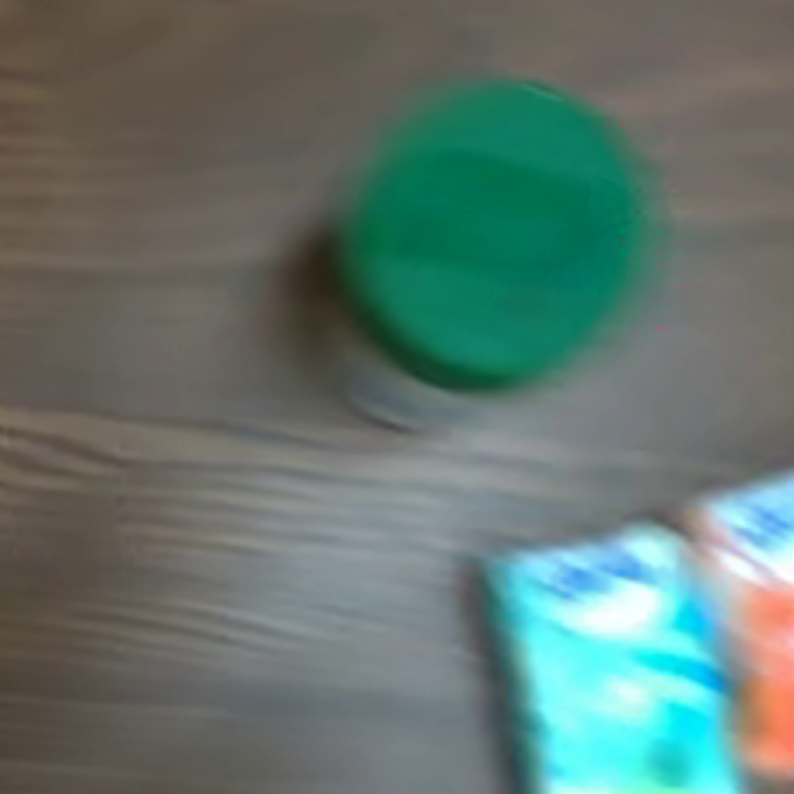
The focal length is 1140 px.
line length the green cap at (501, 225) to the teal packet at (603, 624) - 11 centimetres
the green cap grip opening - 6 centimetres
